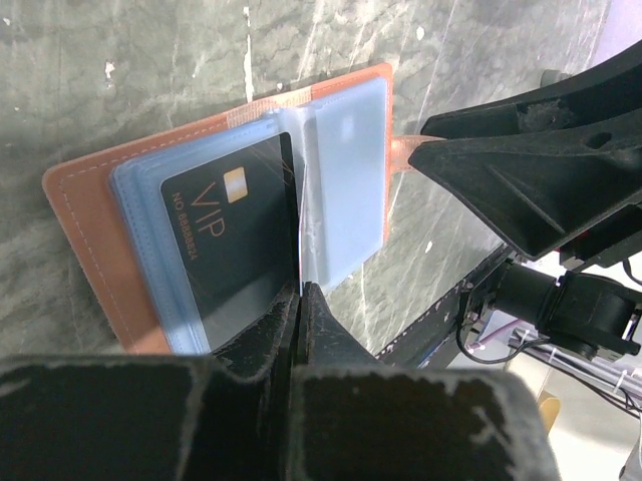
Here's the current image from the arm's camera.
> Would you say the spot at pixel (x=386, y=65) lies more than 10 in from where the camera is?
no
> Estimate the distance from the camera to the spot at pixel (x=338, y=307). Tell me briefly.
Looks like 9.5 in.
> For the spot at pixel (x=257, y=298) and the spot at pixel (x=214, y=165), how much farther from the camera is the first? Tell me briefly.
Just about 1.5 in.
